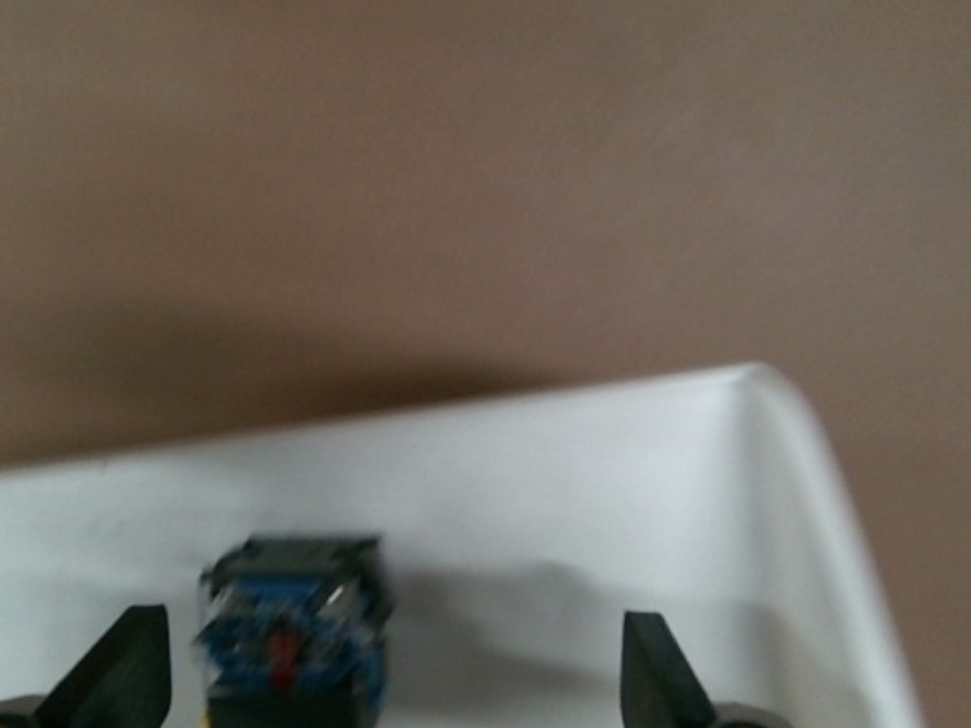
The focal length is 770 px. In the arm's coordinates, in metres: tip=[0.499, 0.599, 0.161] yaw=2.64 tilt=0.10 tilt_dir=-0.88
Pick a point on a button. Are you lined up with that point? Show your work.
Button: pixel (289, 663)
Going straight down, the gripper lands at: (450, 486)
Offset right in the image ≈ -0.041 m
Offset up in the image ≈ -0.035 m
Image right, in the arm's axes = (cos(yaw), sin(yaw)) = (cos(2.64), sin(2.64)) = (-0.877, 0.481)
Image up, in the arm's axes = (-sin(yaw), cos(yaw)) = (-0.481, -0.877)
Move = offset right × image right + offset up × image up = -0.041 × (-0.877, 0.481) + (-0.035) × (-0.481, -0.877) = (0.053, 0.011) m
Goal = tip + move = (0.499, 0.599) + (0.053, 0.011) = (0.552, 0.610) m
Distance to move = √(0.053² + 0.011²) = 0.054 m
Lined up (within 0.02 m)? 0.054 ≥ 0.02, so no
